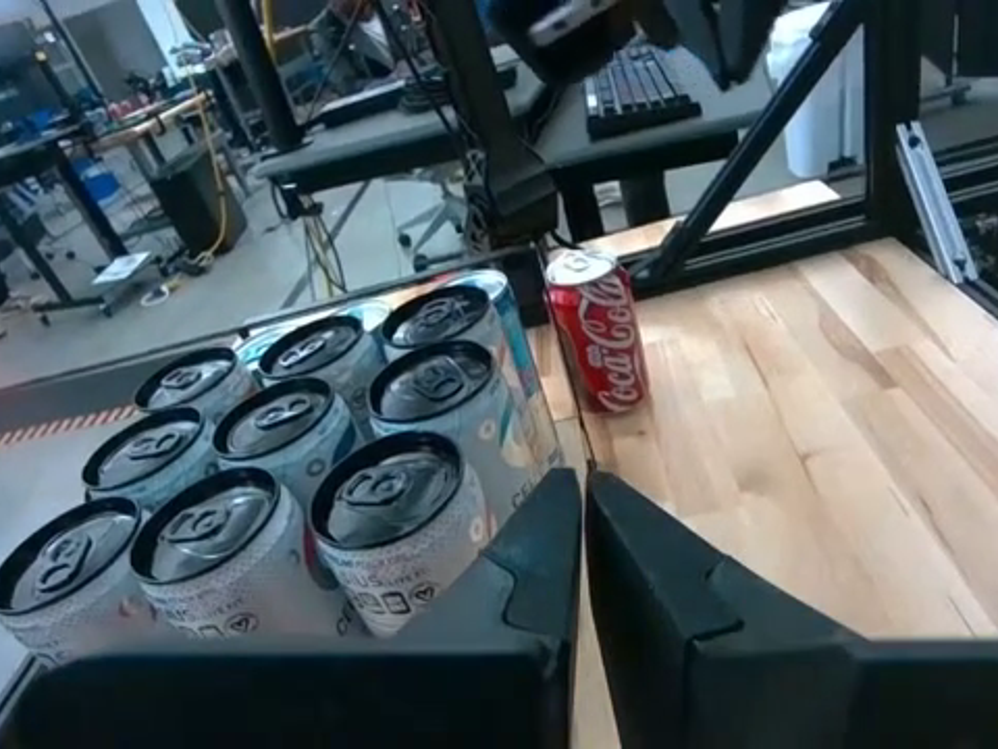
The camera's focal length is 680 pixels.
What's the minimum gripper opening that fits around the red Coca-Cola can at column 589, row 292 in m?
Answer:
0.059
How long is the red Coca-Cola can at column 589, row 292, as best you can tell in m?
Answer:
0.128
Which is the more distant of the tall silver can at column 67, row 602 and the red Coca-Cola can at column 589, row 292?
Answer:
red Coca-Cola can
